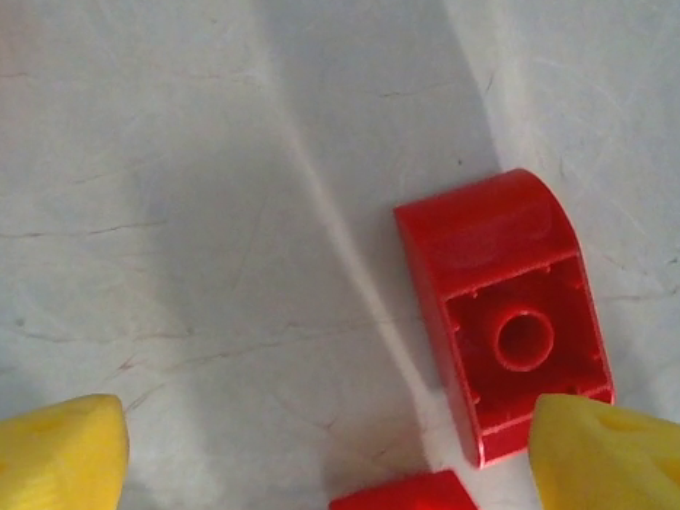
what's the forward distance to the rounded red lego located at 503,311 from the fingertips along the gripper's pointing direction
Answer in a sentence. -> Projected onto the approach axis, the distance from the fingertips to the rounded red lego located at 503,311 comes to 2.9 cm.
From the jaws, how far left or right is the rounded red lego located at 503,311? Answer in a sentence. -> The lateral offset of the rounded red lego located at 503,311 from the gripper fingertips is 3.6 cm right.
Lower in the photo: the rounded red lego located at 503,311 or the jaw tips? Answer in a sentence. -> In the photo, the jaw tips appear lower than the rounded red lego located at 503,311.
